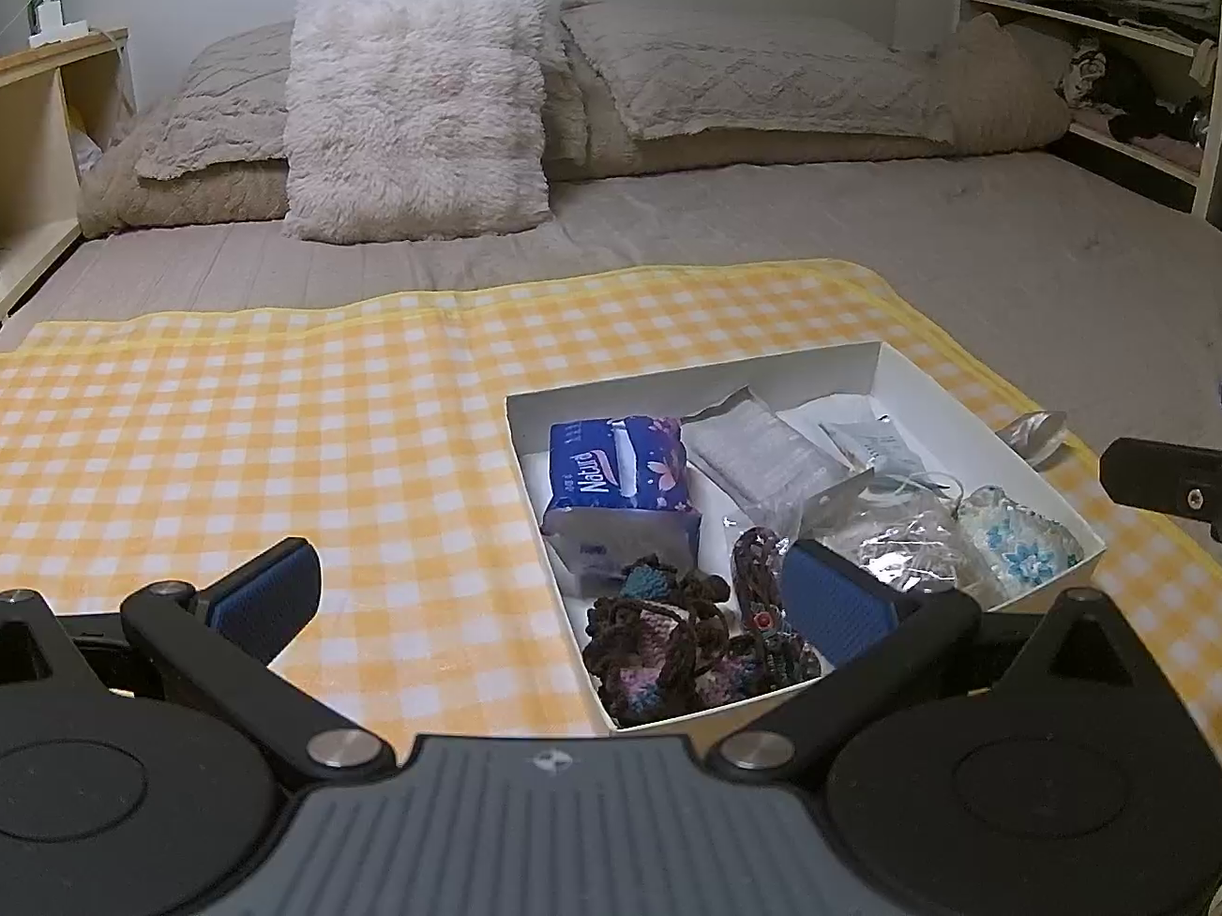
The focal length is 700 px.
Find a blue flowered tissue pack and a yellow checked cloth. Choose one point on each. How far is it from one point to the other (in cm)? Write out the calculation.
Blue flowered tissue pack: at (617, 507), depth: about 35.5 cm
Yellow checked cloth: at (96, 460), depth: about 46.2 cm
Difference across the image: about 38.9 cm
Depth difference = 46.2 - 35.5 = 10.7 cm
Distance = sqrt(difference across the image^2 + depth difference^2) = sqrt(38.9^2 + 10.7^2) = 40.3 cm
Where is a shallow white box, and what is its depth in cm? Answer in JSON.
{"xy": [831, 384], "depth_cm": 53.3}
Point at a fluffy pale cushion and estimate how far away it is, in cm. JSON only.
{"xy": [414, 93], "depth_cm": 82.8}
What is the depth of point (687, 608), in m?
0.316
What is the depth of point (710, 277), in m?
0.744
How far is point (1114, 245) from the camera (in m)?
0.857
